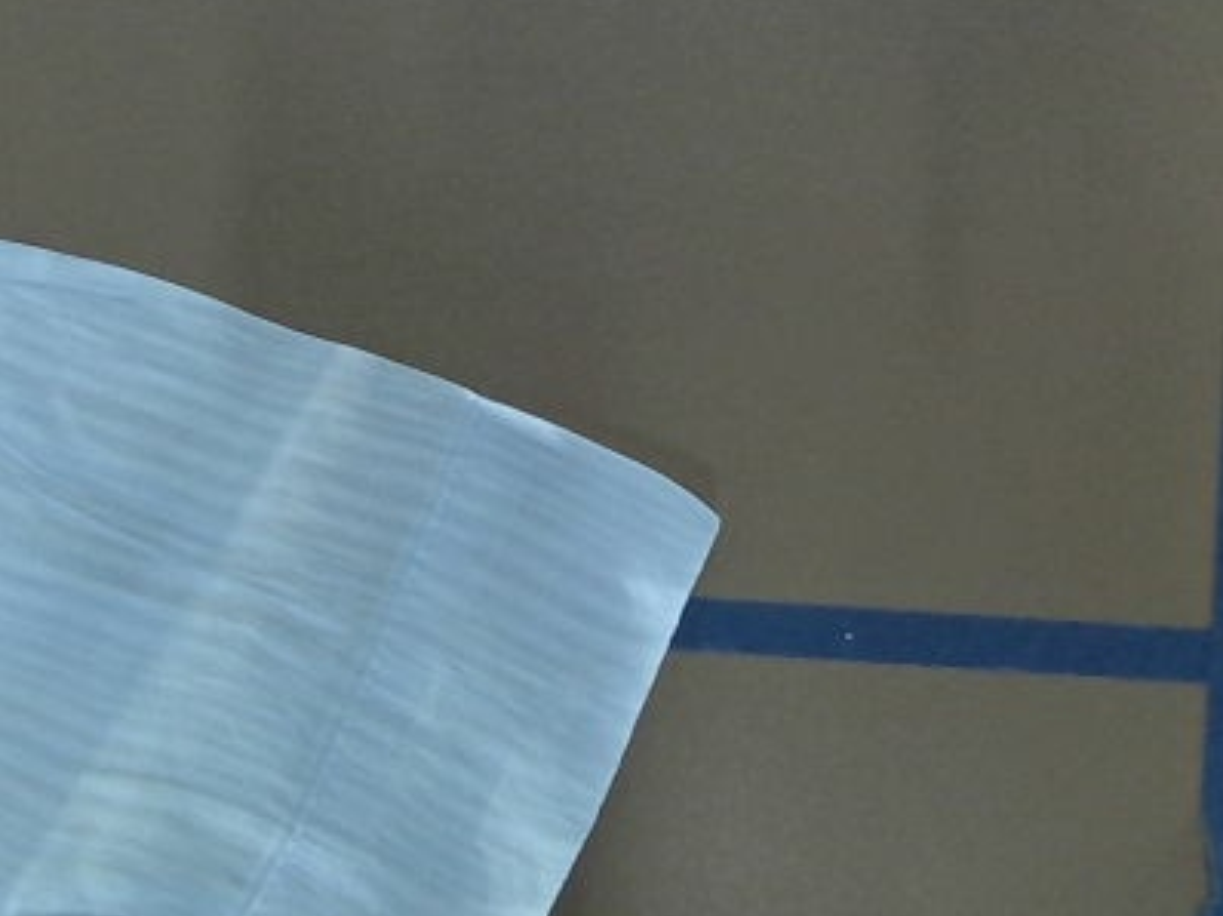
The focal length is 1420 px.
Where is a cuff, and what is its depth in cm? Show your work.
Location: (376, 791)
Edges: (350, 697), (598, 807)
Size in pixels = sqrt((598 - 350)^2 + (807 - 697)^2) = 271 px
Real size ≈ 5.0 cm
Depth = focal length * real size / size in pixels = 1420 * 5.0 / 271 = 26.2 cm
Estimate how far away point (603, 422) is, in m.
0.27
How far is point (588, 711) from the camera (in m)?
0.26
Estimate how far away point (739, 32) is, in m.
0.26
